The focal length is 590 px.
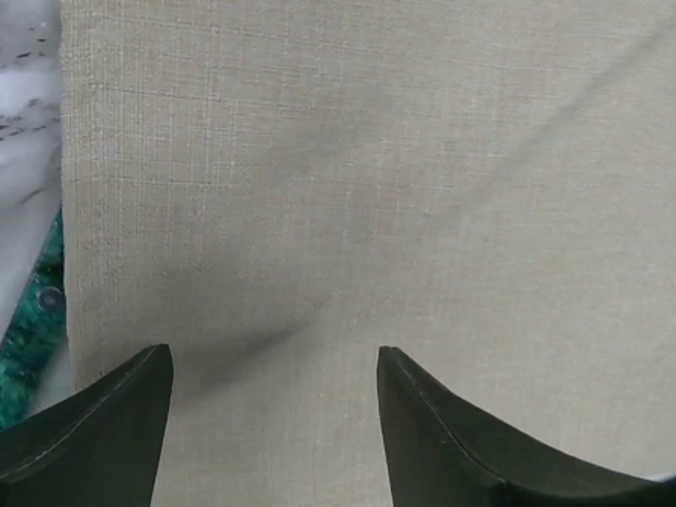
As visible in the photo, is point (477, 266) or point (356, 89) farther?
point (477, 266)

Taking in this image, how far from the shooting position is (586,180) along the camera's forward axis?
0.199 m

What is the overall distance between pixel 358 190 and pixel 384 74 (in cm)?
3.2

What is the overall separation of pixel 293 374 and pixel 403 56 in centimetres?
9.6

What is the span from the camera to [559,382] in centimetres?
22.1

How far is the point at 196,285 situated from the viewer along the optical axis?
157 millimetres

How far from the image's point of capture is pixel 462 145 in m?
0.177

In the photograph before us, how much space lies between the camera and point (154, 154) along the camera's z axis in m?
0.145

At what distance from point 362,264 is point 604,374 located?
11.7 cm

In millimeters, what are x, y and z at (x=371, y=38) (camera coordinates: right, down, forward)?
(9, -56, 158)

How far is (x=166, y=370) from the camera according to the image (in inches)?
5.62

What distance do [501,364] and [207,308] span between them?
10.7 centimetres

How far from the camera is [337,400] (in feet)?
0.609

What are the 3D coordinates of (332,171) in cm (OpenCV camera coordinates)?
(-0.2, -2.2, 16.4)

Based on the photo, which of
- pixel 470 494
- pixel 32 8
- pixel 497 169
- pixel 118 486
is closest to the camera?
pixel 470 494

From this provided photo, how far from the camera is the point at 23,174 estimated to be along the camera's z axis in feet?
0.440

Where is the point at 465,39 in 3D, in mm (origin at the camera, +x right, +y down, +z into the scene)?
(35, -59, 169)

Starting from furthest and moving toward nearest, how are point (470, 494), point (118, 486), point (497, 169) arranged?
point (497, 169), point (118, 486), point (470, 494)

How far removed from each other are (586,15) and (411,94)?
0.061 meters

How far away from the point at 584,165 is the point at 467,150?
45 mm

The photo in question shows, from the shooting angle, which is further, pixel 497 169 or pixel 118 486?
pixel 497 169

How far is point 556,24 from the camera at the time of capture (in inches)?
7.03
